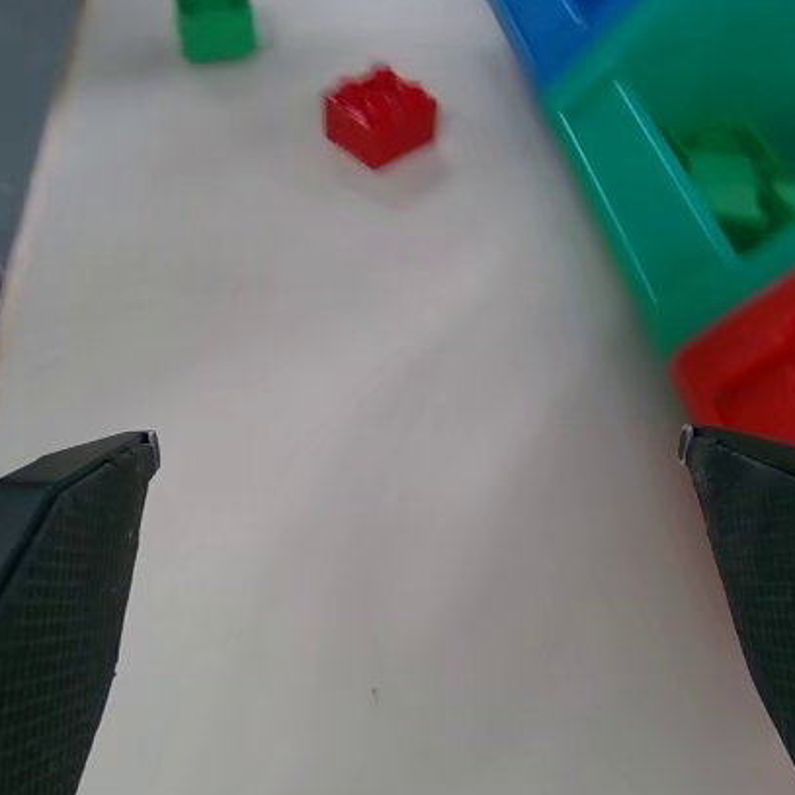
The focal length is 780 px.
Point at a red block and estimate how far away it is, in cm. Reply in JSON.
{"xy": [379, 114], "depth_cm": 28.3}
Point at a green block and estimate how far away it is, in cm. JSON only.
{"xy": [213, 6], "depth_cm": 32.6}
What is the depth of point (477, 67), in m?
0.342
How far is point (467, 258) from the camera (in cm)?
26.6
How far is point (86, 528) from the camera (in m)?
0.078
